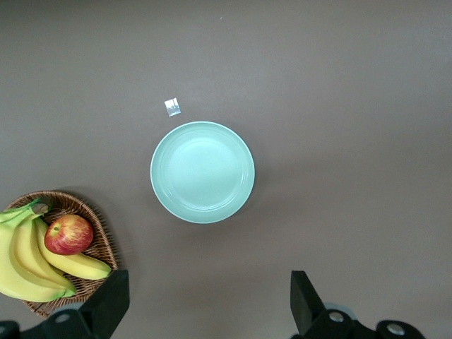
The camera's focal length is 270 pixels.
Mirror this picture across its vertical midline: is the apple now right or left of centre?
right

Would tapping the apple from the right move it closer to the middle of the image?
no

